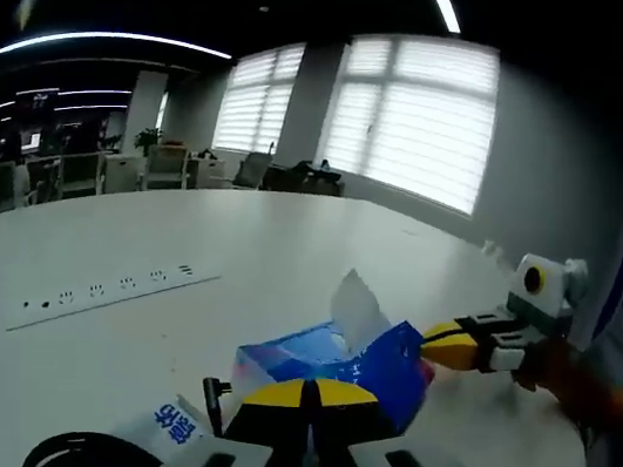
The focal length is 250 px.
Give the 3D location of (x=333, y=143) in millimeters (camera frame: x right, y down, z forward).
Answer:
(260, -1084, 2854)

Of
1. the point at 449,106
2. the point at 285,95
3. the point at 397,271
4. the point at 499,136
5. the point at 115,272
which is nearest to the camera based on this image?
the point at 115,272

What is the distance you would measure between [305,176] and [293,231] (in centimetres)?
198.8

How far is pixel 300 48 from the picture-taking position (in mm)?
3207

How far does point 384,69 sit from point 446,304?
9.439ft

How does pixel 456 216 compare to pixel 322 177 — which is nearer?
pixel 456 216

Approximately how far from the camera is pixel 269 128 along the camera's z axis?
3645 millimetres

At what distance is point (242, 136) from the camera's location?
4081mm

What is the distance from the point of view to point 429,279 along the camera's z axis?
0.51m

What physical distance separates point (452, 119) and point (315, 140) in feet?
5.52

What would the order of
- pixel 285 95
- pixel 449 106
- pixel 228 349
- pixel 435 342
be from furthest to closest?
pixel 285 95 → pixel 449 106 → pixel 228 349 → pixel 435 342

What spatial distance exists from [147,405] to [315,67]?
3.82 metres

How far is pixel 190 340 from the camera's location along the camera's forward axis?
0.19 meters

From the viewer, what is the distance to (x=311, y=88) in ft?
9.96

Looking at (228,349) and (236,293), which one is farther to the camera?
(236,293)

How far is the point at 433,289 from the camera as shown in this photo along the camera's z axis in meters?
0.46

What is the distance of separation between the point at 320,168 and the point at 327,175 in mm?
144

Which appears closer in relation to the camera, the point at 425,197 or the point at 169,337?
the point at 169,337

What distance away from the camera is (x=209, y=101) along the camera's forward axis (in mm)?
4525

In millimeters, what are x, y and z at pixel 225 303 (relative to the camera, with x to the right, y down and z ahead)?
(-99, 78, 267)

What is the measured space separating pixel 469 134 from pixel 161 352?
8.062 feet

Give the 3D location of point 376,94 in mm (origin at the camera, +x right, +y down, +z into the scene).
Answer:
(708, -1595, 2439)

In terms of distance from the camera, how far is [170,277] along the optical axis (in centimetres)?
28.2
